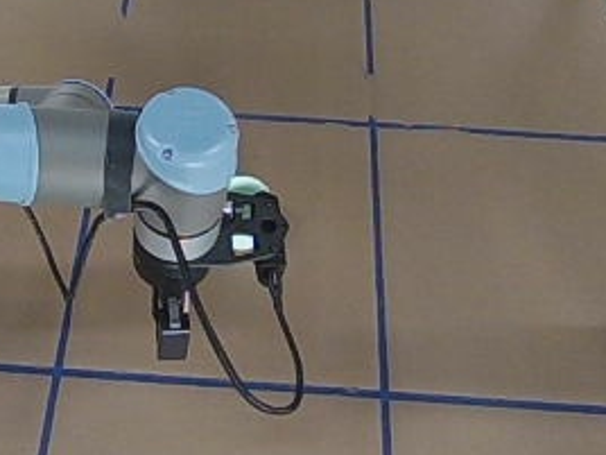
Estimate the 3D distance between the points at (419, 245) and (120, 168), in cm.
62.7
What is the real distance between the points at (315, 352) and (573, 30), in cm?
70.2
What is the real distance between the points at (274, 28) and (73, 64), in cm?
32.6
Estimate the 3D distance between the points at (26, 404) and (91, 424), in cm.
8.5
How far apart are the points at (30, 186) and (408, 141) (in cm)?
74.0
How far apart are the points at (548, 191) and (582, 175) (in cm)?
6.0
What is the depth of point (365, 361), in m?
1.03
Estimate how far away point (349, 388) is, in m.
1.01
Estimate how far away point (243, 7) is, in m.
1.37
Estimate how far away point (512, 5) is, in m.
1.38
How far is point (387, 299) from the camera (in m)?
1.08
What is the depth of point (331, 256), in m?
1.12
